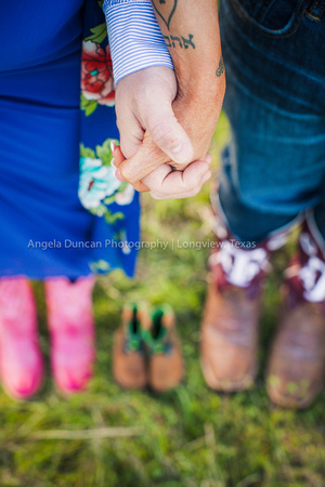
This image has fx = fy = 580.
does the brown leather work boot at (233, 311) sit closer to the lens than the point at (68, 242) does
Nope
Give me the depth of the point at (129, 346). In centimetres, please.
104 cm
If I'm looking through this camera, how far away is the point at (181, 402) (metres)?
1.07 m
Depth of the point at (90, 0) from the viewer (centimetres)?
58 cm
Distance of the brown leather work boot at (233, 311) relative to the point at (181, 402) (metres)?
0.19 m
